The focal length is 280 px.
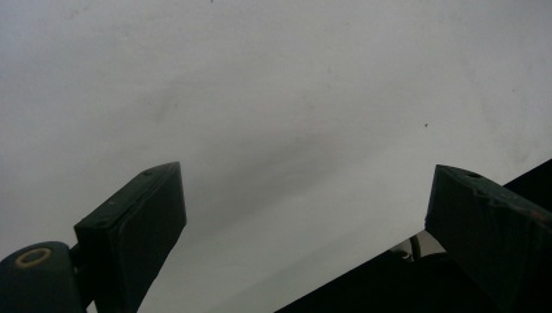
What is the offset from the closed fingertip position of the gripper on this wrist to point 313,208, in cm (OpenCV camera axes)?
(0.9, 2.0, 3.6)

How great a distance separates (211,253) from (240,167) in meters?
0.047

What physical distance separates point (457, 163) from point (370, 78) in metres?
0.073

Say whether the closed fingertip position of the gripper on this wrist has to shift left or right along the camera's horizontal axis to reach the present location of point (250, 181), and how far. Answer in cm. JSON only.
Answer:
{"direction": "left", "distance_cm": 2.3}

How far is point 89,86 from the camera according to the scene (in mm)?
121

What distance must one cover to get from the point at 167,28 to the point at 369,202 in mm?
132

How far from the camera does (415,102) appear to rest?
0.490 feet

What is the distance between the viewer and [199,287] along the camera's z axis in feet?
0.473

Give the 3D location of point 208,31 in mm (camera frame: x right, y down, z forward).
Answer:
(-30, -56, 126)

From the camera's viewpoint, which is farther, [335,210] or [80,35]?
[335,210]

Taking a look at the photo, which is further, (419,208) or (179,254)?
(419,208)

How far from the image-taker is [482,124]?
159 millimetres

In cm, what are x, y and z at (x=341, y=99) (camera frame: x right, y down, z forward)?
(3.4, -2.8, 14.2)

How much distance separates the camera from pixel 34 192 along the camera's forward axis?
12.3 centimetres

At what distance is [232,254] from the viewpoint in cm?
14.5

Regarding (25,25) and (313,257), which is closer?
(25,25)

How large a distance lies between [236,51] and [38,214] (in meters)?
0.115

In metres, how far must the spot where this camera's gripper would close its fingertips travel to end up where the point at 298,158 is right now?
0.031

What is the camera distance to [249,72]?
13.2cm

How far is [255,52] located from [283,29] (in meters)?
0.017

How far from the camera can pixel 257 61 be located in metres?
0.132

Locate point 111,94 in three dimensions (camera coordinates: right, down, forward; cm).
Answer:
(-7.2, -2.7, 12.3)

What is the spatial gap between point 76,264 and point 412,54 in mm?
161

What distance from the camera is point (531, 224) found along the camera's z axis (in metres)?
0.058

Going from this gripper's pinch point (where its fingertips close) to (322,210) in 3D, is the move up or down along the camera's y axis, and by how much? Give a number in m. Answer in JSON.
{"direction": "down", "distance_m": 0.022}
